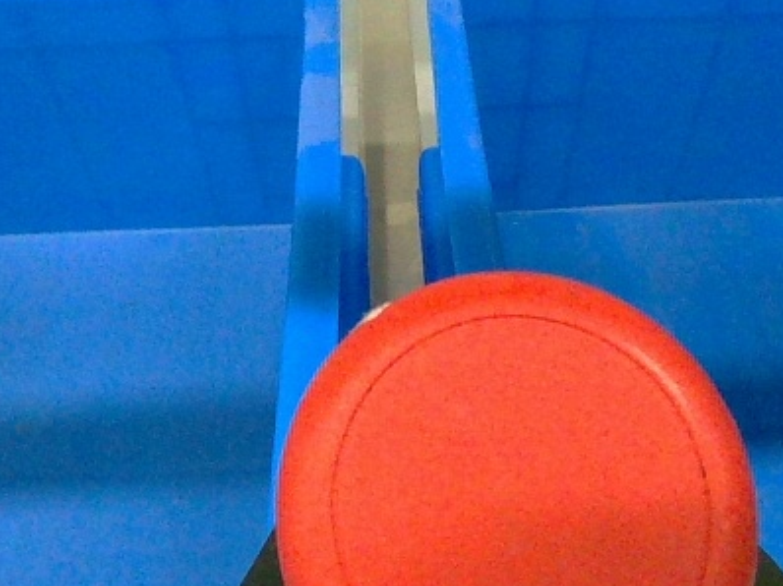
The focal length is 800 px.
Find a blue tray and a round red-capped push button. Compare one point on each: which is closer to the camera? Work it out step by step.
Blue tray: pixel (67, 254), depth ~ 44.6 cm
Round red-capped push button: pixel (518, 500), depth ~ 6.2 cm
Compare the depths: 6.2 < 44.6
Closer to the camera: round red-capped push button
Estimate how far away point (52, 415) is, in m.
0.388
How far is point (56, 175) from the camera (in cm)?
42.2
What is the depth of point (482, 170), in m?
0.272
